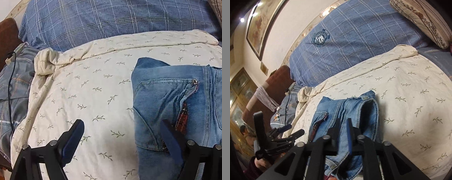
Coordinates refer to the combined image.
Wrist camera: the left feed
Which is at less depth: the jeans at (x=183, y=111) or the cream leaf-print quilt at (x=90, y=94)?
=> The jeans
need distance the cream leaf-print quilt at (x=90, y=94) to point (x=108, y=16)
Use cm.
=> About 34.7 centimetres
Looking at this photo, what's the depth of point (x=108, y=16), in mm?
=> About 387 millimetres
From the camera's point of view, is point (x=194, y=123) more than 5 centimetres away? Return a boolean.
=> True
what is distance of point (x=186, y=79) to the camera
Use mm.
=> About 140 millimetres
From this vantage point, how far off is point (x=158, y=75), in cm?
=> About 16.3 centimetres
